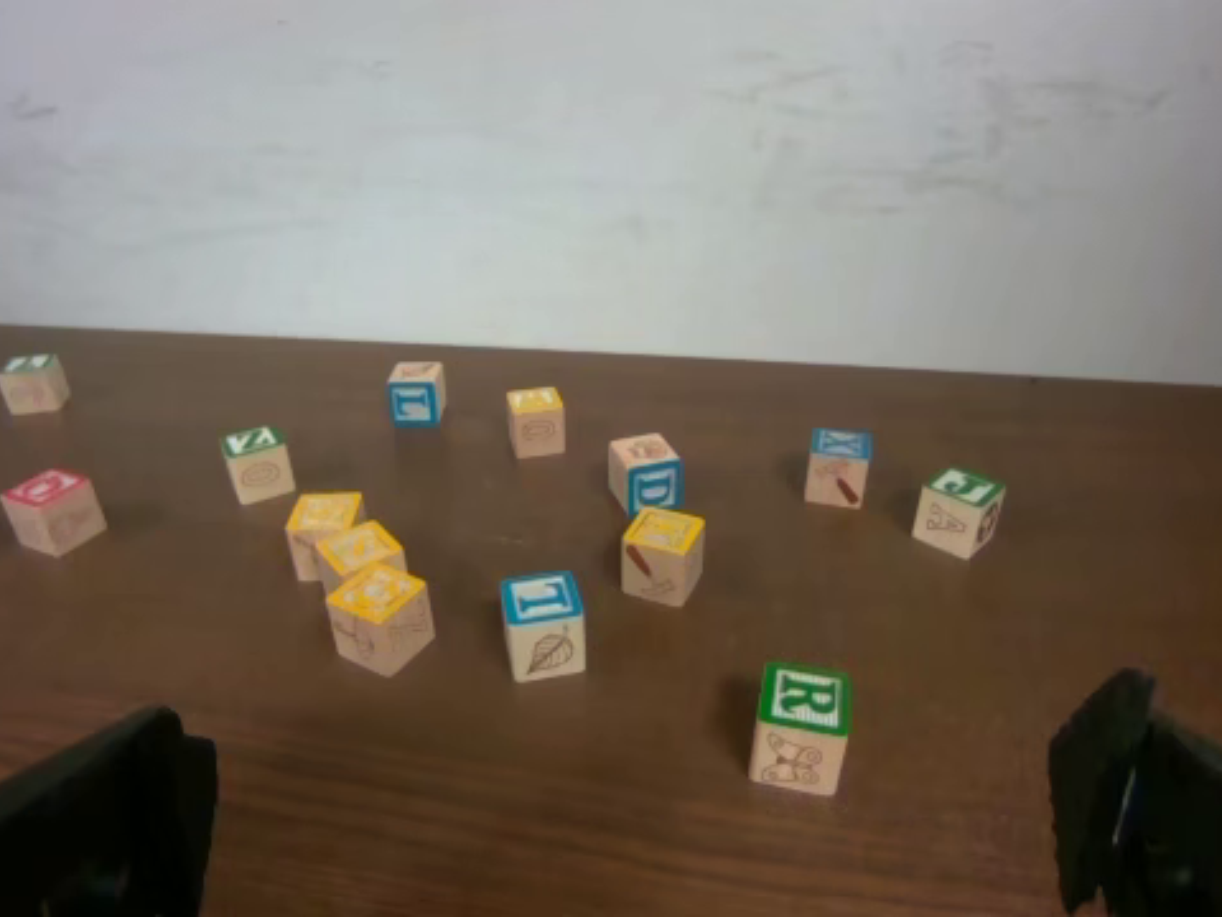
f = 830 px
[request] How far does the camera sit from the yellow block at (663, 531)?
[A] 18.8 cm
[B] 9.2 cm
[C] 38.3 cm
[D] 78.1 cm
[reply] [C] 38.3 cm
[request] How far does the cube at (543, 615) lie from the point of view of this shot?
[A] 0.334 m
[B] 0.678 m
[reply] [A] 0.334 m
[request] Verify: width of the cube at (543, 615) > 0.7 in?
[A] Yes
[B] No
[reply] [A] Yes
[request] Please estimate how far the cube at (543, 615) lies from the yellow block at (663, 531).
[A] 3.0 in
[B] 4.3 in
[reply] [A] 3.0 in
